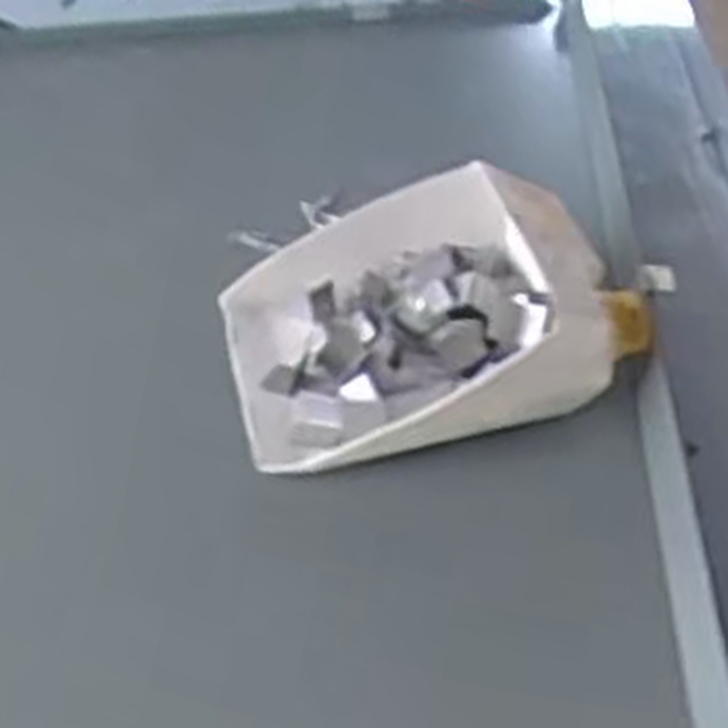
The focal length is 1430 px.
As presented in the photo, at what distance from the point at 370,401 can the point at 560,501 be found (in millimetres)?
140

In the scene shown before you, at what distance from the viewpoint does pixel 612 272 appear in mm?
987

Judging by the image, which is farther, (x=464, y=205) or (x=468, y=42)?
(x=468, y=42)

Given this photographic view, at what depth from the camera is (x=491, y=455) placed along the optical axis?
3.047ft

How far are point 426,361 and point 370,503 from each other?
105mm

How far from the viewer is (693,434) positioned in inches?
35.84

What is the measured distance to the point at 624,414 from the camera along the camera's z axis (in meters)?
0.928

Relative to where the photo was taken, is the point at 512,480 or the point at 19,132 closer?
the point at 512,480

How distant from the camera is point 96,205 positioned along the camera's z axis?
145.4 cm

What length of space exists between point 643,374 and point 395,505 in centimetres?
18.5

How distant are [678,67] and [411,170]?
356 millimetres

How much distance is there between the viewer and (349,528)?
904 mm

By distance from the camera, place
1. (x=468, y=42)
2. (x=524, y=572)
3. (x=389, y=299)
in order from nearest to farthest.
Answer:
(x=524, y=572) < (x=389, y=299) < (x=468, y=42)

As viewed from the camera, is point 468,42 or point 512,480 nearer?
point 512,480

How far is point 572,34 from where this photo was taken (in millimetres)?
1354

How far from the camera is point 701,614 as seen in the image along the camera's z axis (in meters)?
0.771

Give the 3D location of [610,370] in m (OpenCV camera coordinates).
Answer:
(0.161, 0.004, 0.926)

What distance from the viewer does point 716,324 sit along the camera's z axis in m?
1.001

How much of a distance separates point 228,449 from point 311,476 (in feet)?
0.196

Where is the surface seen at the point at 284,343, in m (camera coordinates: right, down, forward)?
(-0.056, -0.015, 1.011)

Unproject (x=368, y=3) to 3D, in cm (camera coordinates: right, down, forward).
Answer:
(0.4, -37.6, 147.8)

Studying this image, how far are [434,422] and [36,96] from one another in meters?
0.743

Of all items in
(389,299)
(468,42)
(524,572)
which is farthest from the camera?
(468,42)
